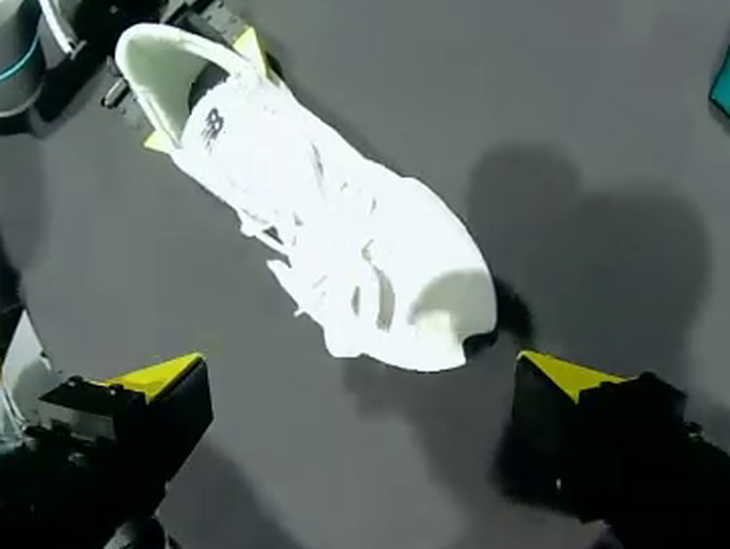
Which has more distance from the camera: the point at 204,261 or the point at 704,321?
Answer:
The point at 204,261
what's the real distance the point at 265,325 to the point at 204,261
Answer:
Approx. 7.4 cm
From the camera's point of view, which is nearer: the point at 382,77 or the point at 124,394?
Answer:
The point at 124,394
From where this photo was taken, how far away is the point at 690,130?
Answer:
Approx. 22.5 cm
